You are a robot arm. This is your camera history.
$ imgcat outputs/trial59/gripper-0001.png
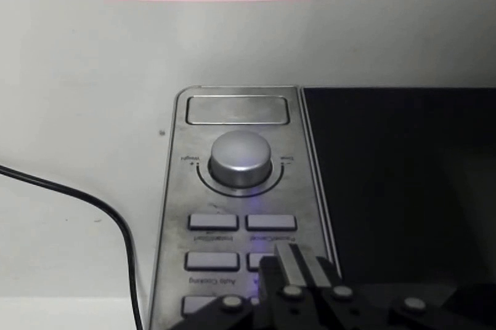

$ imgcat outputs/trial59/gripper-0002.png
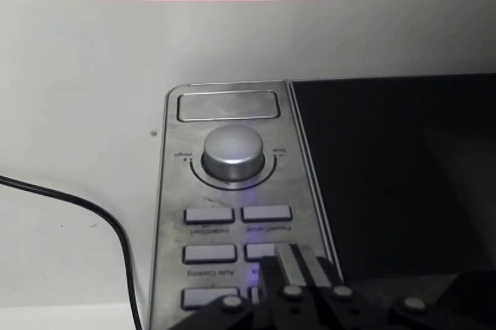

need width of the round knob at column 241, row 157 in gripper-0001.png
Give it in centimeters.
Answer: 3.1 cm
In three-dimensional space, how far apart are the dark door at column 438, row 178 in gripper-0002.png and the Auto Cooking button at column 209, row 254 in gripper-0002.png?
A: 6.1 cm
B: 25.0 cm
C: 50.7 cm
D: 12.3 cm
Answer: D
